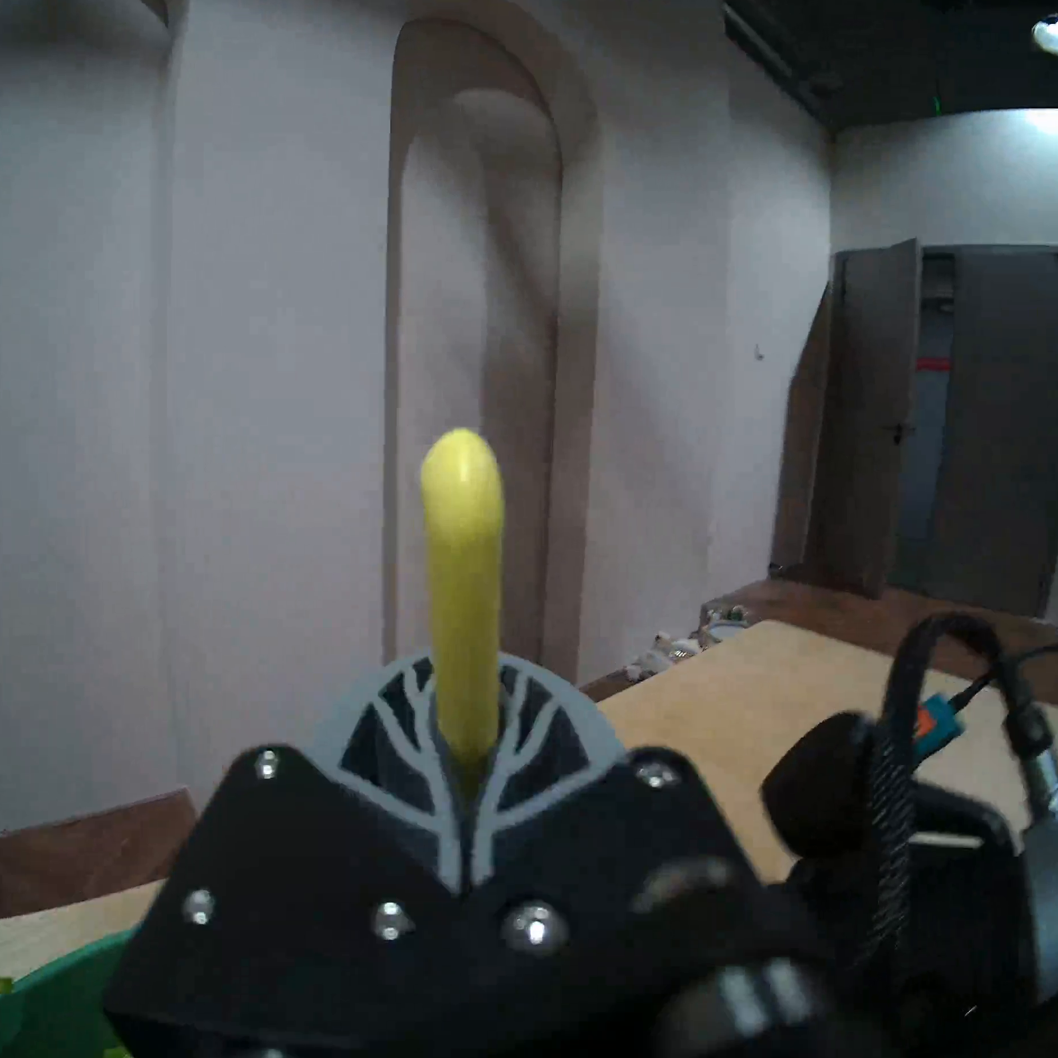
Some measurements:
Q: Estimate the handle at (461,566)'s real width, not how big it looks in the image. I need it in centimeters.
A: about 1.1 cm
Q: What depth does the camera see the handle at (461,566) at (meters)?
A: about 0.077 m
